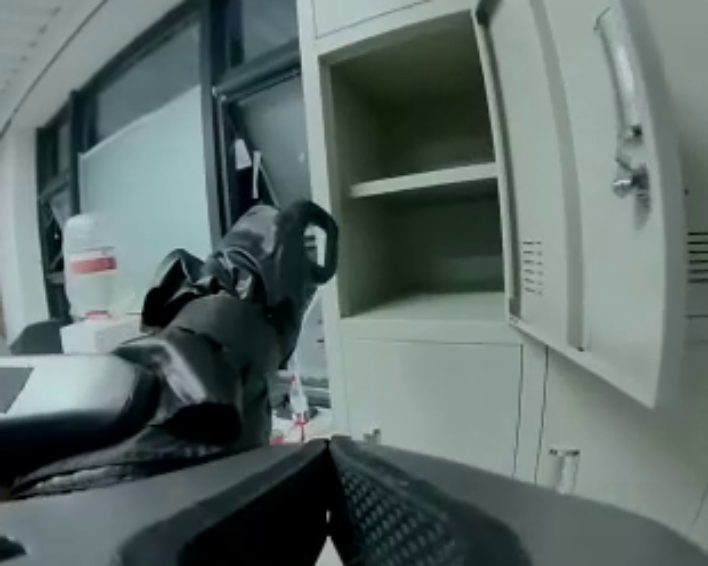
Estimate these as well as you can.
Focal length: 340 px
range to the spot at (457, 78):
60 cm
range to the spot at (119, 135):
198 cm
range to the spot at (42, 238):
267 cm
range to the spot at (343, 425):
54 cm
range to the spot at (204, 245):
166 cm
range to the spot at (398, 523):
7 cm
